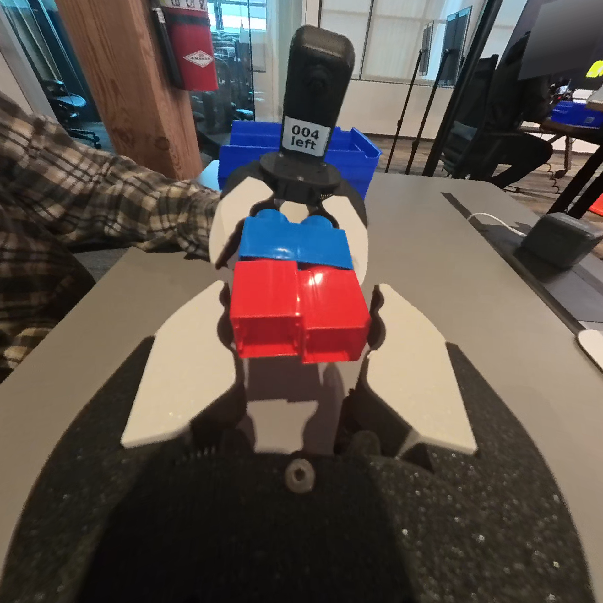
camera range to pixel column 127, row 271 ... 0.33 m
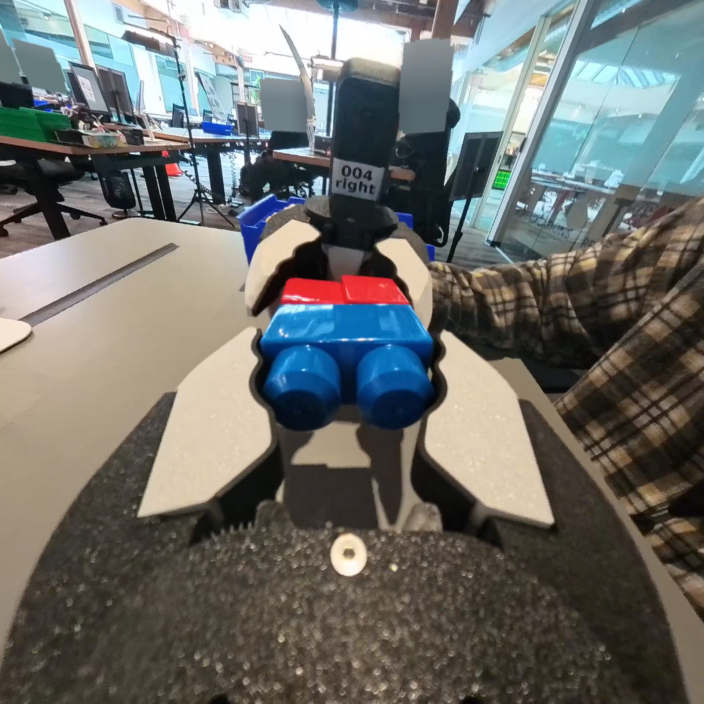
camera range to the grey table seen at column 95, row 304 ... 0.37 m
